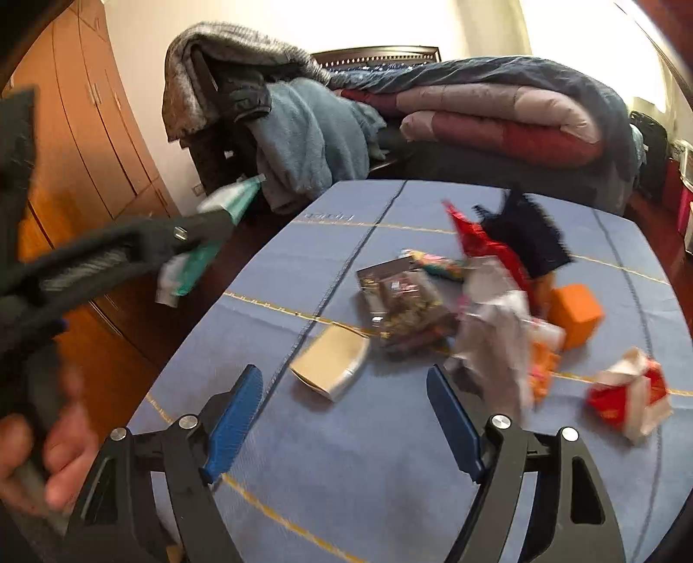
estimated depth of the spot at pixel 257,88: 44.8 centimetres.
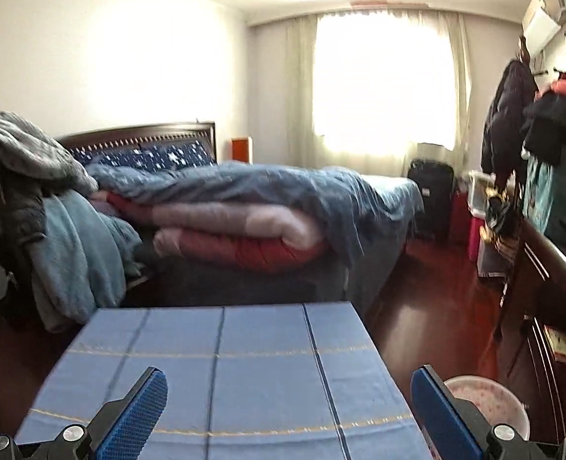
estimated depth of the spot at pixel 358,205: 75.4 centimetres.
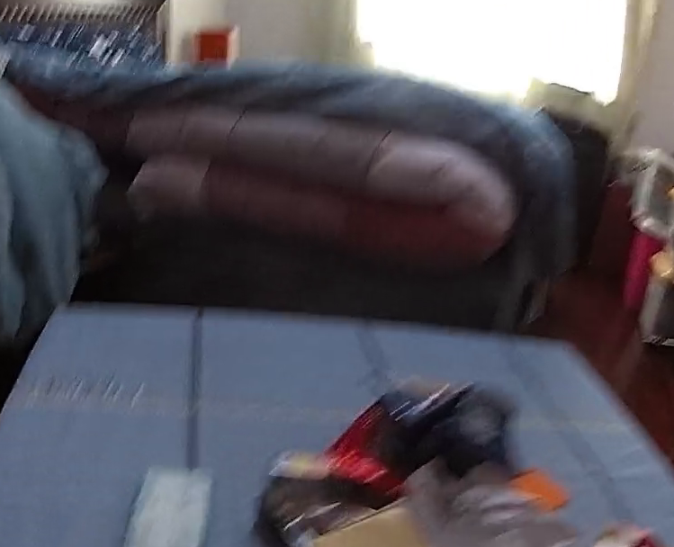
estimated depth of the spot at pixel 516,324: 72.5 centimetres.
